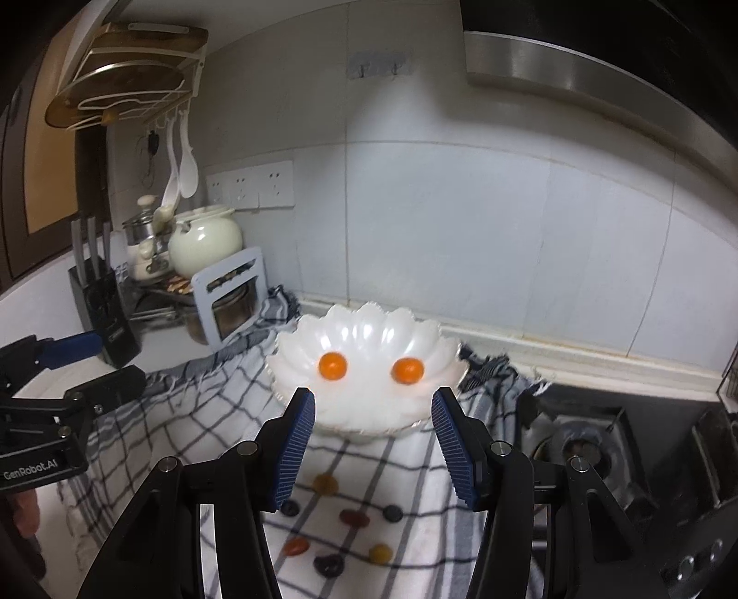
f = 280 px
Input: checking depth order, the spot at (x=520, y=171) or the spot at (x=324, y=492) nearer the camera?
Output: spot at (x=324, y=492)
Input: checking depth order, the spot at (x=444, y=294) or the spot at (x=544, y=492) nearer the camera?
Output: spot at (x=544, y=492)
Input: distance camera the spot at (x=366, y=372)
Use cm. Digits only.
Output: 45.1
